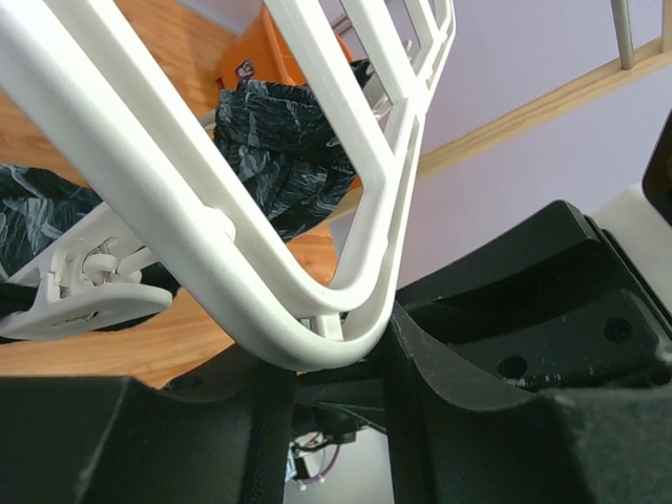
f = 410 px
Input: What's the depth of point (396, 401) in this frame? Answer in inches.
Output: It's roughly 4.2 inches from the lens.
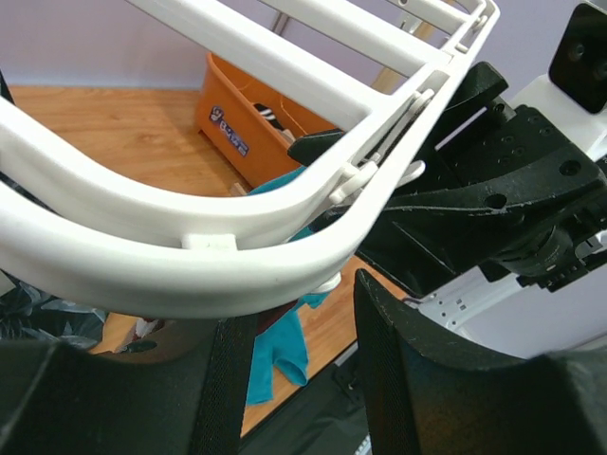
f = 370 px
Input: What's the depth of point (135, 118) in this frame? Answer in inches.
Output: It's roughly 29.2 inches from the lens.
